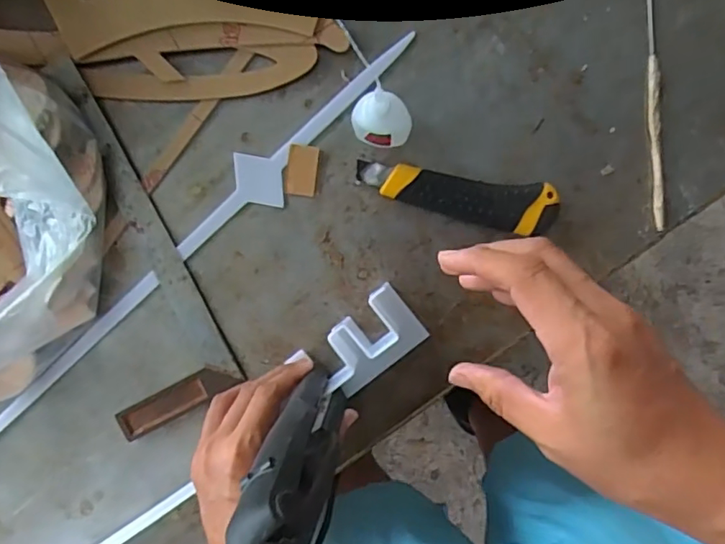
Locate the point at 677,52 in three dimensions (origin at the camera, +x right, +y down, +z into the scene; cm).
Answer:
(24.4, -16.9, 42.8)

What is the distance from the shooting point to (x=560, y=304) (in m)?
0.248

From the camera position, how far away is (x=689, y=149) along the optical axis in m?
0.433

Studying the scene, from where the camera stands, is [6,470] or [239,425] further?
[6,470]

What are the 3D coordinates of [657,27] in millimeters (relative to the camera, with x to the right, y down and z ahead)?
(228, -189, 428)

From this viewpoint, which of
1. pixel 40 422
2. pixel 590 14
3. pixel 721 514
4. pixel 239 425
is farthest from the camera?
pixel 40 422

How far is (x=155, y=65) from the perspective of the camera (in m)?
0.450

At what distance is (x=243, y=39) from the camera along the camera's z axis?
445 mm

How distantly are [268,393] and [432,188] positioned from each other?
0.198 m

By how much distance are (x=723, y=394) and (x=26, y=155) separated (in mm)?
1319

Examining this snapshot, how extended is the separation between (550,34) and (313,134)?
204 mm

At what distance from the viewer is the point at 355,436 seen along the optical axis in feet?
1.505

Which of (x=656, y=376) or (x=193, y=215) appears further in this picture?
(x=193, y=215)

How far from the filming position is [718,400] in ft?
3.819

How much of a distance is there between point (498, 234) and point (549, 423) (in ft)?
0.662

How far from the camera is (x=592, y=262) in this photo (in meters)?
0.442

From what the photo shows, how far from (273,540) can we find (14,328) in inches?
9.56

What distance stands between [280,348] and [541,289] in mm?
266

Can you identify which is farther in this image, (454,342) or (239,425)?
(454,342)

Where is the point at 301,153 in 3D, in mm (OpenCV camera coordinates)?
(-50, -96, 450)

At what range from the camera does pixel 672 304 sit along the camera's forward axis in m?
1.165

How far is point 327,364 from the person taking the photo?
1.531 ft

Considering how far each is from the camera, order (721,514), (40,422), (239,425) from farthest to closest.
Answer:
(40,422) > (239,425) > (721,514)
